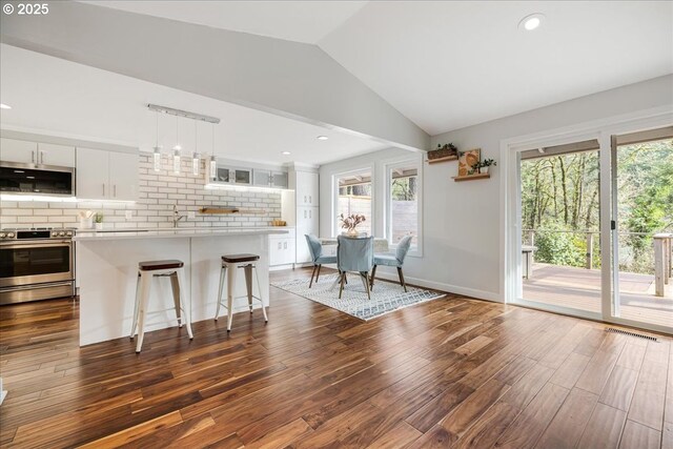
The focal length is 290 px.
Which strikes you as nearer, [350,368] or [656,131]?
[350,368]

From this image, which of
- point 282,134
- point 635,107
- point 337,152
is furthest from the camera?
point 337,152

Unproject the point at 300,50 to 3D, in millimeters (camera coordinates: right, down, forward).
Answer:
(-343, -1640, 2787)

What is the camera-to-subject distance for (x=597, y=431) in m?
1.48

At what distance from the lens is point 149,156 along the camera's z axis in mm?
4746

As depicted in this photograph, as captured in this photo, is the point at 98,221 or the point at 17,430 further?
the point at 98,221

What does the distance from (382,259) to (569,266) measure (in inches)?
98.7

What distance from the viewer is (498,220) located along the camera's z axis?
3668mm

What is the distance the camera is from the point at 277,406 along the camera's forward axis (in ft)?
5.51

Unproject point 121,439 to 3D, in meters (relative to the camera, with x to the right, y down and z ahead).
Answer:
(-1.04, 1.04, 1.42)

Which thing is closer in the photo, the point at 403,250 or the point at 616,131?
the point at 616,131

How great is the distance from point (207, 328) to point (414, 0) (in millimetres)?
3374

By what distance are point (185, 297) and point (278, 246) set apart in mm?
3285

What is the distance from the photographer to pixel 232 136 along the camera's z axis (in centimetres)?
419

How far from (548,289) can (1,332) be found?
6.20 metres

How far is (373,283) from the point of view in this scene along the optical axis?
4672 mm

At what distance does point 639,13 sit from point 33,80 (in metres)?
4.82

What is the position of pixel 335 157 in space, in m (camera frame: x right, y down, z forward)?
(-0.01, -1.31, 5.74)

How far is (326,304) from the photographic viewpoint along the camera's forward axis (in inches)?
143

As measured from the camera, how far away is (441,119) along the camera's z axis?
13.0ft

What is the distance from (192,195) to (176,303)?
2.88 meters

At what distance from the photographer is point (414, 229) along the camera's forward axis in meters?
4.91

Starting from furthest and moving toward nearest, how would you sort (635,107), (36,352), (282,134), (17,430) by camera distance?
(282,134), (635,107), (36,352), (17,430)
